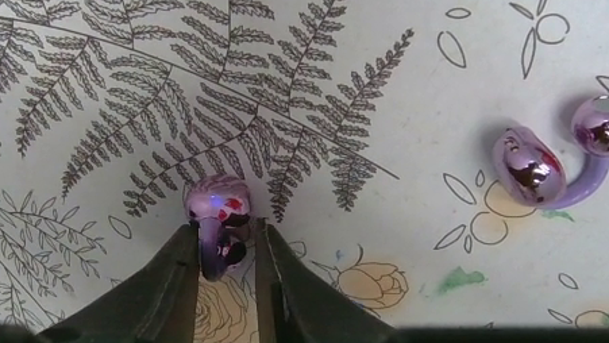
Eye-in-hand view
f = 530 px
What's the distance to the earbud at 218,200 from the camera position? Measure in inches. Reply in plain English.
Estimated at 5.6in.
